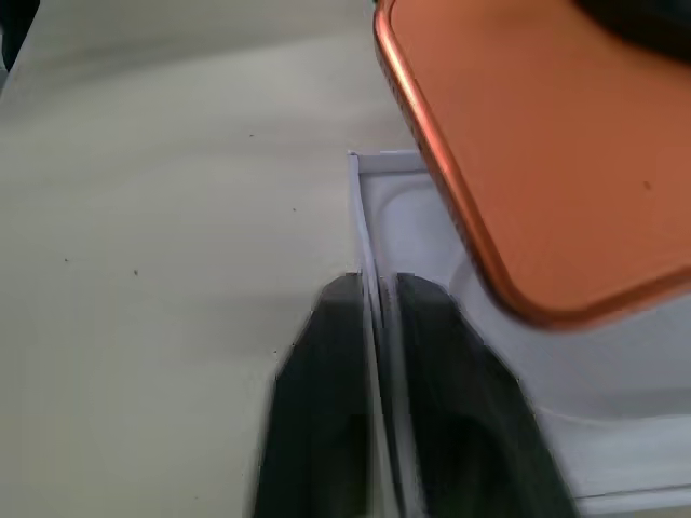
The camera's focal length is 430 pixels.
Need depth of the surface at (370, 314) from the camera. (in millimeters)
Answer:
Approximately 83 millimeters.
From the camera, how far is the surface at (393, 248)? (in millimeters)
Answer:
The camera is 108 millimeters from the surface at (393, 248).
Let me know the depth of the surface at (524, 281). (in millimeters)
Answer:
About 62 millimeters.
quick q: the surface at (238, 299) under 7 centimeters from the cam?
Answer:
no
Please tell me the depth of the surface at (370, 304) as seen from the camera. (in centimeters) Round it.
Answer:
About 9 centimeters from the camera.
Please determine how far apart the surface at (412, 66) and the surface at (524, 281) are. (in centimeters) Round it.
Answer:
Roughly 4 centimeters in a straight line.
